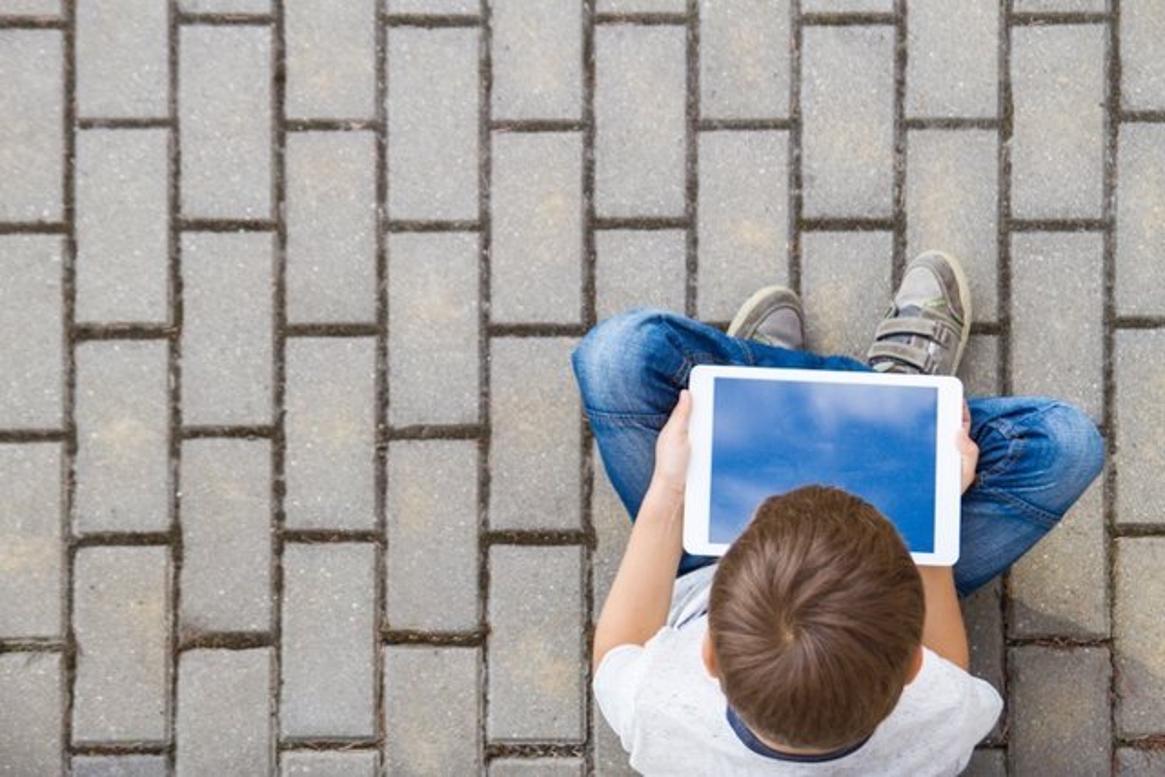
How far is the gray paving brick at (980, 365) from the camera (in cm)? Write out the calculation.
Opposite edges: (978, 334), (980, 396)
True size: about 14.9 cm
Apparent size = sqrt((980 - 978)^2 + (396 - 334)^2) = 62 px
Focal length: about 1340 px
Depth = focal length * true size / apparent size = 1340 * 14.9 / 62 = 322.0 cm
